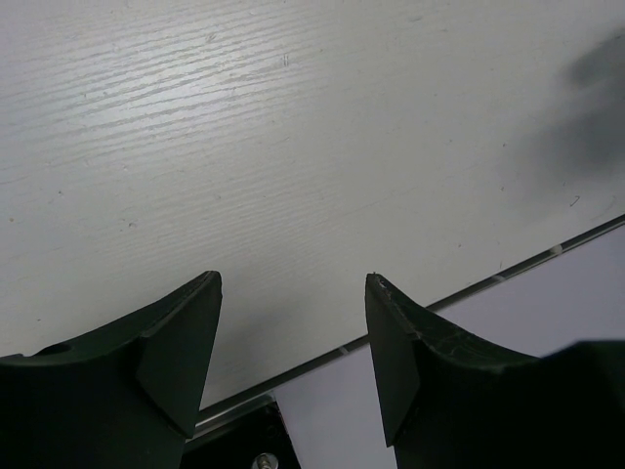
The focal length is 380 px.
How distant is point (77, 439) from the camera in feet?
0.206

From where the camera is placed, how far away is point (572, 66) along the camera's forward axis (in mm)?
317

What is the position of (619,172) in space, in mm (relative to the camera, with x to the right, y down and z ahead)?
(289, -60, 348)

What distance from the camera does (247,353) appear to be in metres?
0.264

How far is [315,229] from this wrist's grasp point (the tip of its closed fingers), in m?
0.121

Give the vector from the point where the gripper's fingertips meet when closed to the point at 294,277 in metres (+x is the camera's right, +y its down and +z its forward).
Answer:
(-0.002, 0.010, 0.117)

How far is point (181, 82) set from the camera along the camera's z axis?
23.0 cm

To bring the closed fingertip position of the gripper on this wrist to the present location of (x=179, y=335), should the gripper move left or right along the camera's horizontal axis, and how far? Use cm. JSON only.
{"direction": "left", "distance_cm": 2.9}

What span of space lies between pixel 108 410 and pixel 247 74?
21.8 cm

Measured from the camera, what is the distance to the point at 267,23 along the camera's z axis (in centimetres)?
24.0

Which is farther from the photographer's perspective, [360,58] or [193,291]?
[360,58]

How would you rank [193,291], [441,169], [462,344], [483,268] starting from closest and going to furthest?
[462,344]
[193,291]
[441,169]
[483,268]

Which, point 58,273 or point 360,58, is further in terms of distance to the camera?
point 360,58

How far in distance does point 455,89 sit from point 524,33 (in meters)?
0.078

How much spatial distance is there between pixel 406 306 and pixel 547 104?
0.299m

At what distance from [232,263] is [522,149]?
250 millimetres

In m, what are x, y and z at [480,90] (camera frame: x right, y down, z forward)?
(0.135, -0.114, 0.293)

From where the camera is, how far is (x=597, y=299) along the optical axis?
0.359m

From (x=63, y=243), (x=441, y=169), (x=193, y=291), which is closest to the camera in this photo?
(x=193, y=291)

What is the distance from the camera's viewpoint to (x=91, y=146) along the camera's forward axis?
0.721 ft

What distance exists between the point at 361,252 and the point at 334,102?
107 millimetres

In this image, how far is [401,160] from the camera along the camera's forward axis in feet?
0.919

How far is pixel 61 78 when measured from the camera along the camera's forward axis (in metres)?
0.211

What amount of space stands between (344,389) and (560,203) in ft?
0.804

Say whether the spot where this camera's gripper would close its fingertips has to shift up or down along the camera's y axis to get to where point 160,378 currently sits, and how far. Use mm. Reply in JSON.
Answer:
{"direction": "down", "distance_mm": 17}

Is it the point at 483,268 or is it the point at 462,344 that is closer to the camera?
the point at 462,344

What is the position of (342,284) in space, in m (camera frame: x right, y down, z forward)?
(0.027, 0.034, 0.279)
